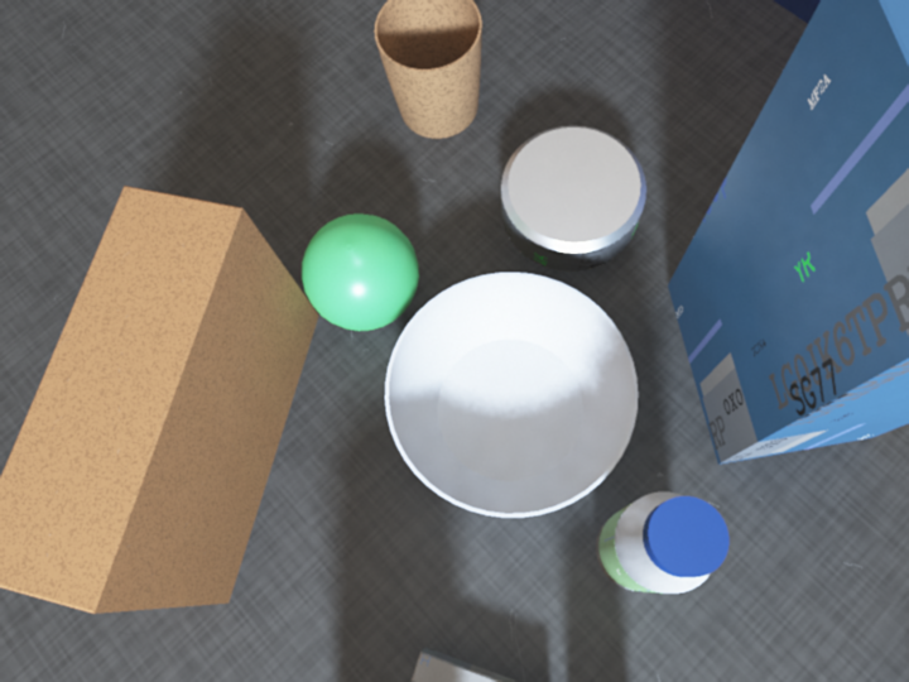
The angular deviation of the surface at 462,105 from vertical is 5°.
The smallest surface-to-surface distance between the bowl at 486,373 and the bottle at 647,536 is 1.6 centimetres.
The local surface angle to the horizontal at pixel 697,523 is 0°.
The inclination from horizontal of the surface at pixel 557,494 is 64°.
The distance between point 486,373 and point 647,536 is 16.3 centimetres.
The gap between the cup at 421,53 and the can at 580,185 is 4.7 centimetres.
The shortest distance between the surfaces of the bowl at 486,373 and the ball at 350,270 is 1.6 centimetres.
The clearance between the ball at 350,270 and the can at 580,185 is 5.9 centimetres.
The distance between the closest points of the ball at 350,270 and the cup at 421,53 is 8.0 centimetres.
